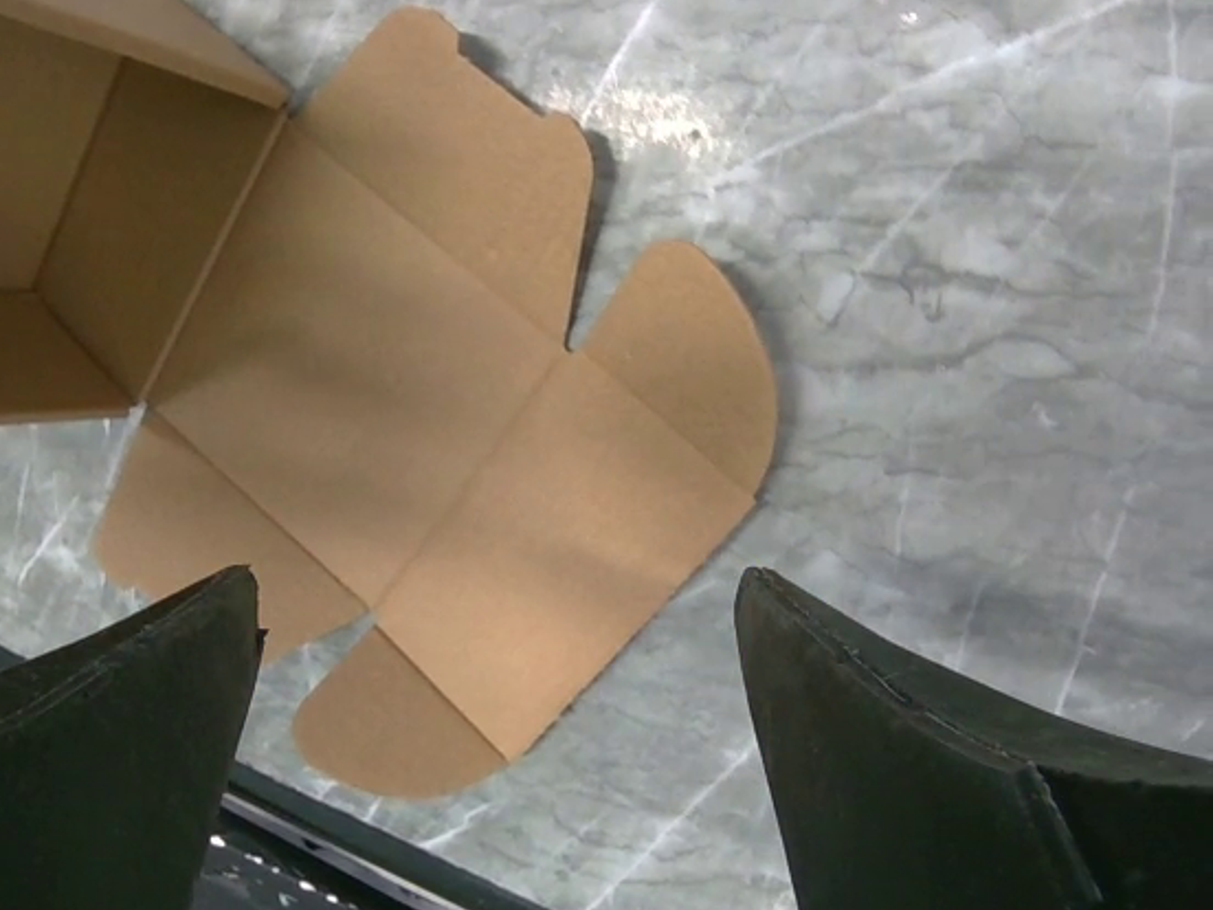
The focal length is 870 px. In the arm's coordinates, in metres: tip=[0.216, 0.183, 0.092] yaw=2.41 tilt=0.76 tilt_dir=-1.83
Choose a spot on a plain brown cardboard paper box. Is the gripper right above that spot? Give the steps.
Plain brown cardboard paper box: at (102, 229)
Where the gripper would land: (634, 493)
Error right in the image ≈ -0.170 m
Error up in the image ≈ 0.070 m
Image right, in the arm's axes = (cos(yaw), sin(yaw)) = (cos(2.41), sin(2.41)) = (-0.744, 0.668)
Image up, in the arm's axes = (-sin(yaw), cos(yaw)) = (-0.668, -0.744)
Move = error right × image right + error up × image up = -0.170 × (-0.744, 0.668) + 0.070 × (-0.668, -0.744) = (0.080, -0.166) m
New position = tip + move = (0.216, 0.183) + (0.080, -0.166) = (0.296, 0.017) m
Length of the move = √(0.080² + (-0.166)²) = 0.184 m
Lined up (within 0.02 m)? 0.184 ≥ 0.02, so no
